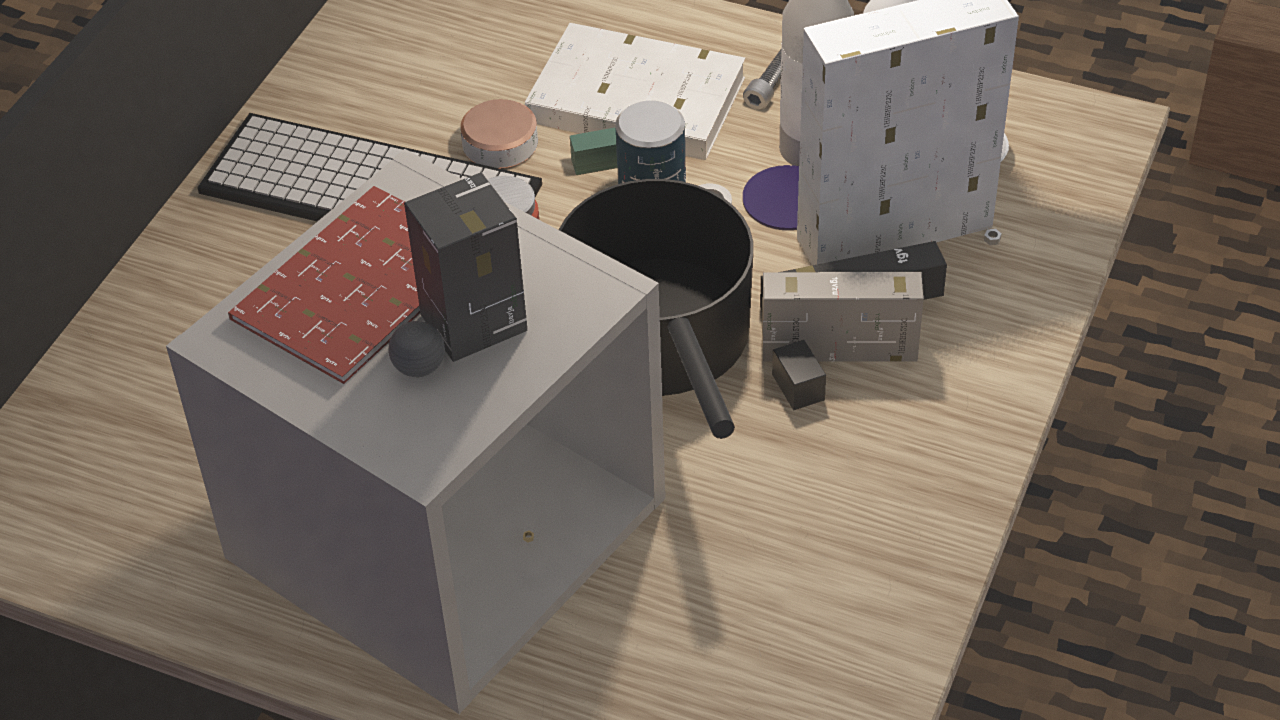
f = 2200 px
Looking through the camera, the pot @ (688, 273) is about 233 cm away.
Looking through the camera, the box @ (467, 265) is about 179 cm away.
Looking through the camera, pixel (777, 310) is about 219 cm away.
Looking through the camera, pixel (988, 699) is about 304 cm away.
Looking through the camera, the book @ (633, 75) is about 251 cm away.
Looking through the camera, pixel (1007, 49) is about 218 cm away.
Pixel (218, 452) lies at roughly 195 cm from the camera.
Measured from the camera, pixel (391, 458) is 179 cm away.
